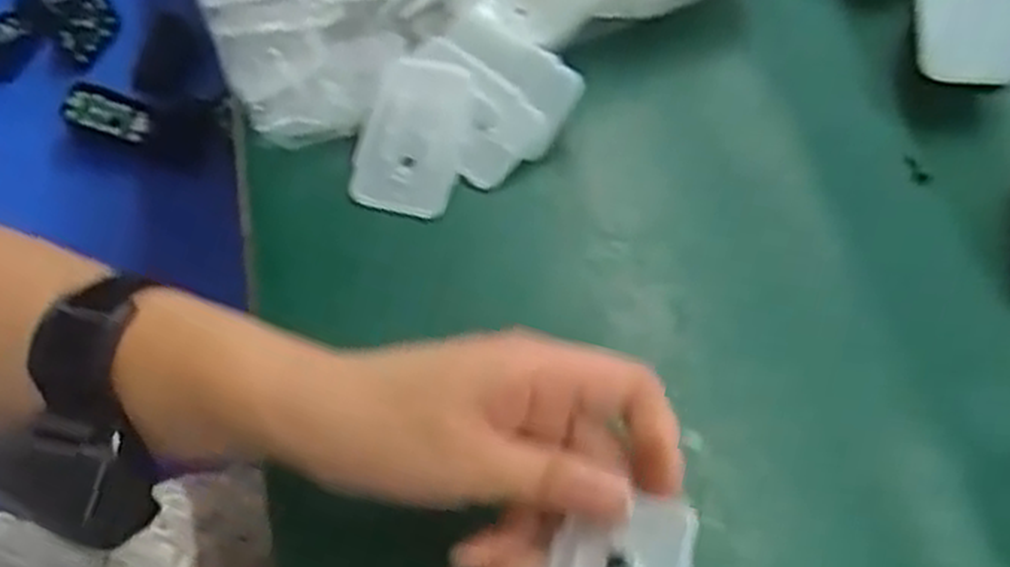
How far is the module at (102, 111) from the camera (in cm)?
79.0
